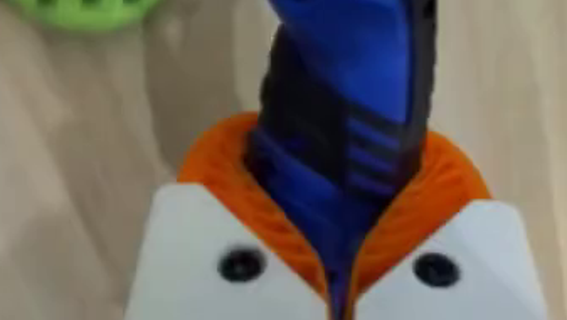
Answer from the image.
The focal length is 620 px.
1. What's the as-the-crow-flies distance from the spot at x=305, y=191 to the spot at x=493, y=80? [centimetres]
29.4
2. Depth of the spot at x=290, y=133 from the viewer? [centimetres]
16.9
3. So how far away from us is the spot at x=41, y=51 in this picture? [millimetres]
304
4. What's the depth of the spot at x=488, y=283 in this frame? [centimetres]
13.3
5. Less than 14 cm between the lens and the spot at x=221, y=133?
Nope
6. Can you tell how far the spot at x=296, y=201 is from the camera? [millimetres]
174
